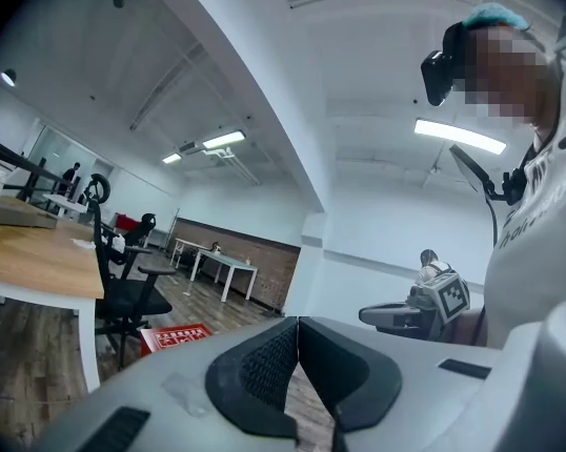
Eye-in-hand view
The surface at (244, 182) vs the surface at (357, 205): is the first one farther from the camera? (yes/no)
yes
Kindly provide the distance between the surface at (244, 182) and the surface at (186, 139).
2.14 m
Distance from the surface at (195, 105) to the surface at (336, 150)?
3.07 m
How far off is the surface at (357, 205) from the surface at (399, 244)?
1.04 m
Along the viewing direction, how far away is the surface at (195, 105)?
2.79 m
